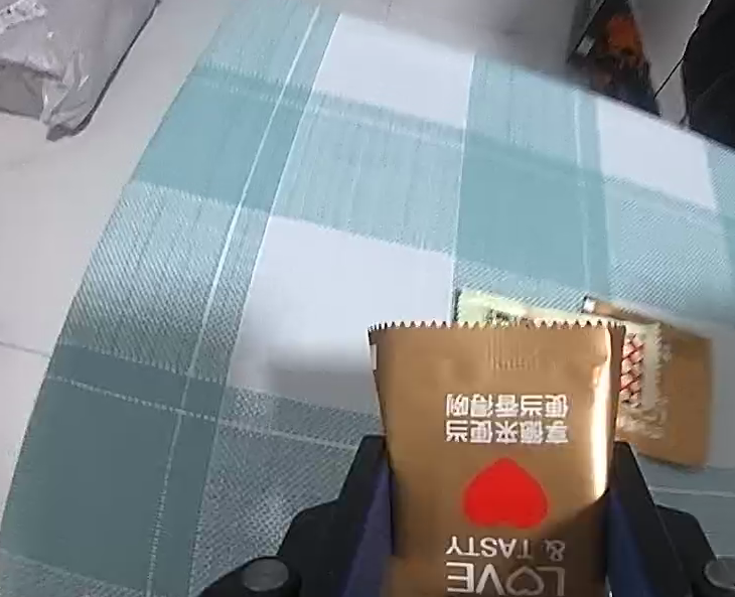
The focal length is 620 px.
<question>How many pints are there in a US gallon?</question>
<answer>There are eight pints in a US gallon.</answer>
<question>Has the spot at column 455, row 452 got more than 250mm of space between it and the camera? Return a boolean.</question>
<answer>False</answer>
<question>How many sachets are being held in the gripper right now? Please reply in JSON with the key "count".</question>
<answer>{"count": 1}</answer>
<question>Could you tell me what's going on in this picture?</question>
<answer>A gripper holds up a shiny brown packet over a green-and-white checked surface, where more packaging is lying.</answer>
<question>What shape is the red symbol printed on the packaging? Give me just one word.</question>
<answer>Heart</answer>
